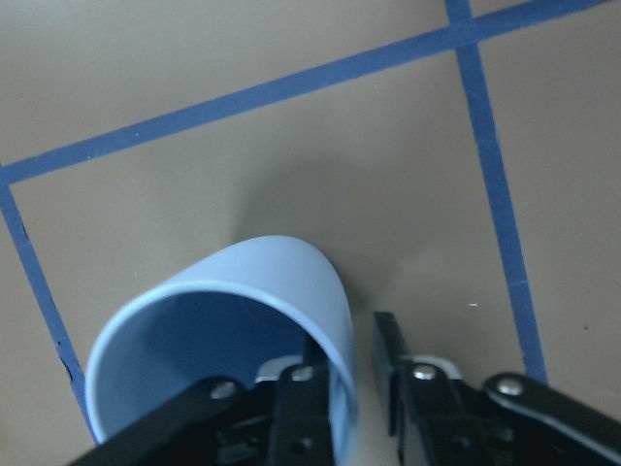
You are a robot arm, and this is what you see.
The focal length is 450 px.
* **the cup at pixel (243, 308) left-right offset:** 5 centimeters to the left
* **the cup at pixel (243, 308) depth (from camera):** 22 centimeters
